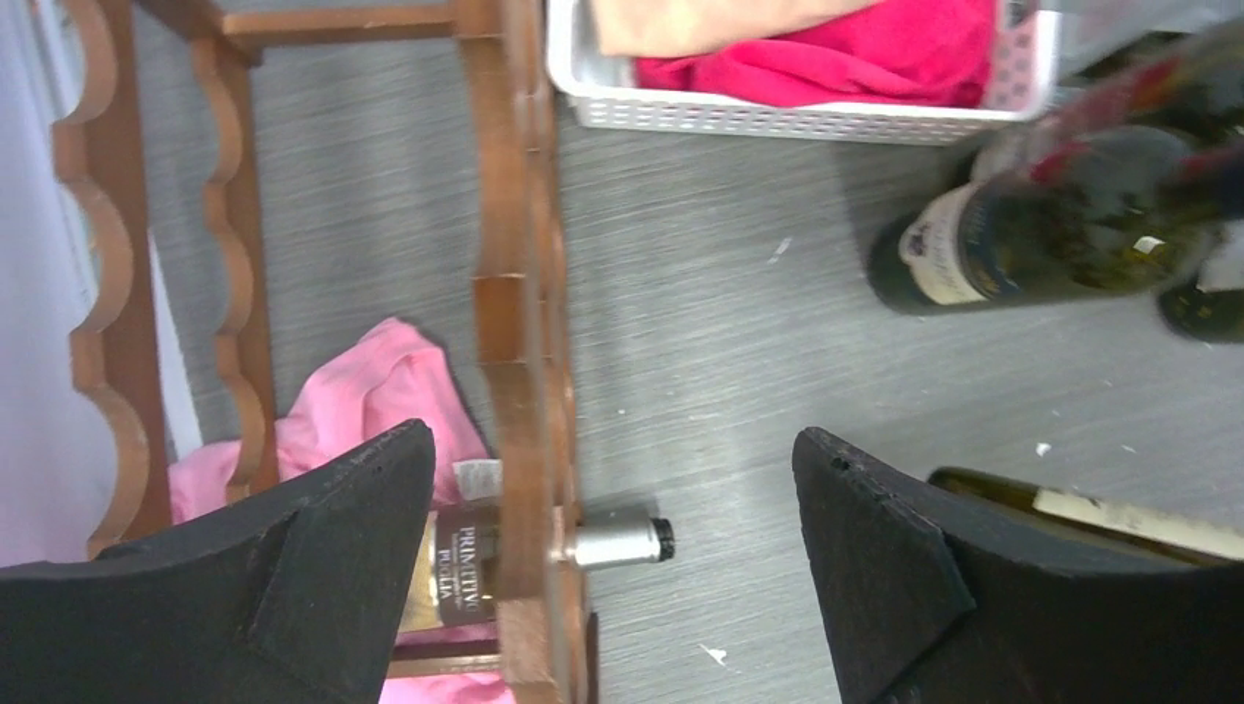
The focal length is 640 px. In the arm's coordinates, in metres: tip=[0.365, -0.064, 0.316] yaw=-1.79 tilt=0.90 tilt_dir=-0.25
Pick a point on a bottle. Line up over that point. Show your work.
Bottle: pixel (1081, 226)
Spot straight below the gripper: (605, 391)
Gap right in the picture: about 0.196 m
Gap up in the picture: about 0.072 m
Picture right, in the arm's axes = (cos(yaw), sin(yaw)) = (cos(-1.79), sin(-1.79)) = (-0.217, -0.976)
Picture up, in the arm's axes = (-sin(yaw), cos(yaw)) = (0.976, -0.217)
Move = gap right * picture right + gap up * picture up = 0.196 * (-0.217, -0.976) + 0.072 * (0.976, -0.217) = (0.028, -0.207) m
New position = tip + move = (0.365, -0.064) + (0.028, -0.207) = (0.393, -0.271) m
Length of the move = sqrt(0.028^2 + (-0.207)^2) = 0.209 m
Lined up to begin with (within 0.02 m)? 0.209 >= 0.02, so no
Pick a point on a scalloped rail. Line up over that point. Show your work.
Scalloped rail: pixel (97, 135)
Spot straight below the gripper: (605, 391)
Gap right in the picture: about -0.239 m
Gap up in the picture: about 0.126 m
Picture right, in the arm's axes = (cos(yaw), sin(yaw)) = (cos(-1.79), sin(-1.79)) = (-0.217, -0.976)
Picture up, in the arm's axes = (-sin(yaw), cos(yaw)) = (0.976, -0.217)
Move = gap right * picture right + gap up * picture up = -0.239 * (-0.217, -0.976) + 0.126 * (0.976, -0.217) = (0.175, 0.206) m
New position = tip + move = (0.365, -0.064) + (0.175, 0.206) = (0.540, 0.142) m
Length of the move = sqrt(0.175^2 + 0.206^2) = 0.270 m
Lined up to begin with (within 0.02 m)? 0.270 >= 0.02, so no
